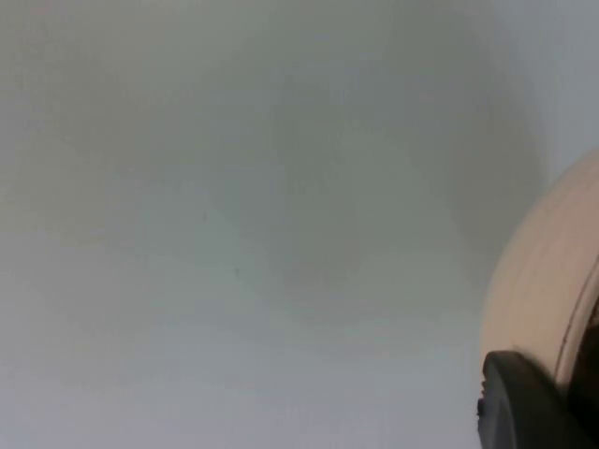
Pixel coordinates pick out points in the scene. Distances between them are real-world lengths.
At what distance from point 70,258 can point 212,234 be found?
52 mm

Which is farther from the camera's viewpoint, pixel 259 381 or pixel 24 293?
pixel 259 381

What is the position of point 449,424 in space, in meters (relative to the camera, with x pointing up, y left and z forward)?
(-0.084, -0.065, 0.256)

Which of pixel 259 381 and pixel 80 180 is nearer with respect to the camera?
pixel 80 180

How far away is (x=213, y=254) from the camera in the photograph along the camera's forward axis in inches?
8.92

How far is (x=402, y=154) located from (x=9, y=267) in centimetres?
15.9

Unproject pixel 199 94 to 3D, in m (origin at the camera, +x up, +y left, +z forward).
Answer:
(0.054, 0.040, 0.223)

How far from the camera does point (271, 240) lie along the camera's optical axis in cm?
23.2

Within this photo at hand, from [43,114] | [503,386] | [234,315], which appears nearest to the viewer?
[503,386]

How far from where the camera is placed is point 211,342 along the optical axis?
0.747 feet

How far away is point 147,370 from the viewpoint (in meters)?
0.22

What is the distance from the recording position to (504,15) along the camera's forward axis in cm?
25.6

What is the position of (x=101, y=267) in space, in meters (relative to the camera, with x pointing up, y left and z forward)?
(-0.012, 0.075, 0.216)

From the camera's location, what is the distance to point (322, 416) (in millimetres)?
241

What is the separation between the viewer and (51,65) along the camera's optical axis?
0.684ft

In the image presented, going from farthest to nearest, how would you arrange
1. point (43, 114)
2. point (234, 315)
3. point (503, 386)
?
point (234, 315)
point (43, 114)
point (503, 386)

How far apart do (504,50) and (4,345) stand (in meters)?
0.24

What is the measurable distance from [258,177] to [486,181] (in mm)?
102

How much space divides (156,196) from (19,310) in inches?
2.49

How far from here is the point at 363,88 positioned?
24.0 cm

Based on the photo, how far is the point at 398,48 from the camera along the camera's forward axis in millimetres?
244

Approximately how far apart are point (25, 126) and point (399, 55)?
0.15 meters
